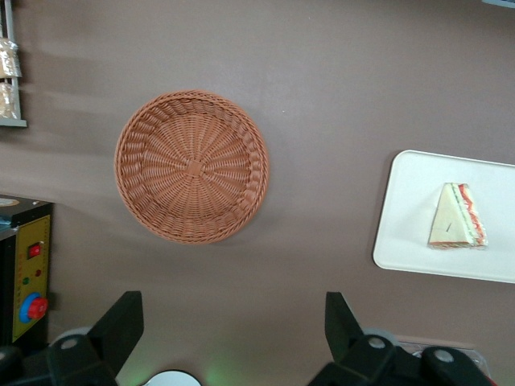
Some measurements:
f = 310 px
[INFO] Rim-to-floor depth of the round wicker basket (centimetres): 4.5
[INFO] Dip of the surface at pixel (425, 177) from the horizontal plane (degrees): 0
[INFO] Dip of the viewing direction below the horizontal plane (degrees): 80
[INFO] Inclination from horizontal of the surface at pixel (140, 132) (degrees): 54
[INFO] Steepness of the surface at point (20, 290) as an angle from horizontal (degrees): 88
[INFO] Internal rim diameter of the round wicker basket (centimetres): 27.4
